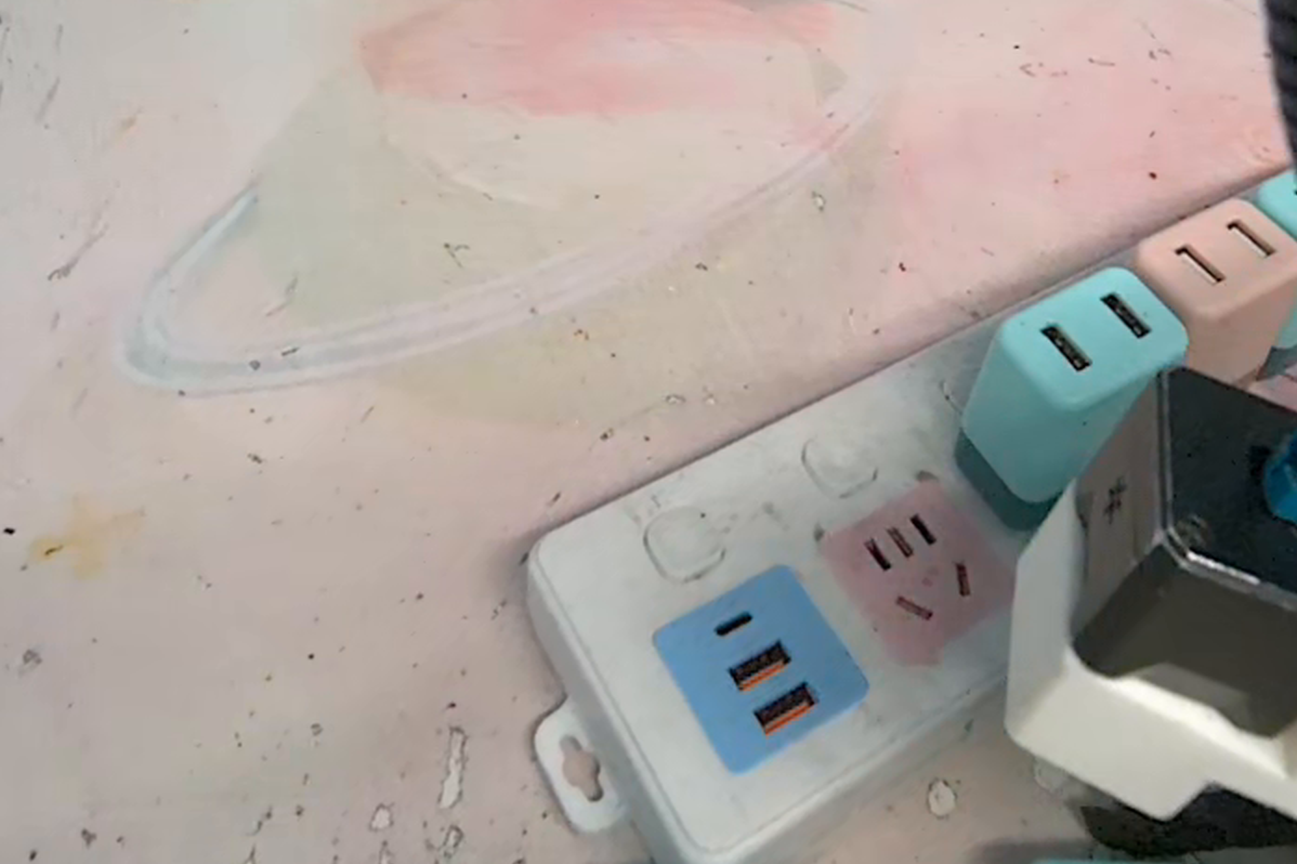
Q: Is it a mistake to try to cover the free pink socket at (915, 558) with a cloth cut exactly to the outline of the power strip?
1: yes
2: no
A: 2
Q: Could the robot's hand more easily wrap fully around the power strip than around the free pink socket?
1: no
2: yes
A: 1
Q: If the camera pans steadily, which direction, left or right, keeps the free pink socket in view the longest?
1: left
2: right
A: 2
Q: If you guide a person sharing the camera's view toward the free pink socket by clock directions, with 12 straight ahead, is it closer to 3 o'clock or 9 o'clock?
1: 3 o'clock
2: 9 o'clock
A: 1
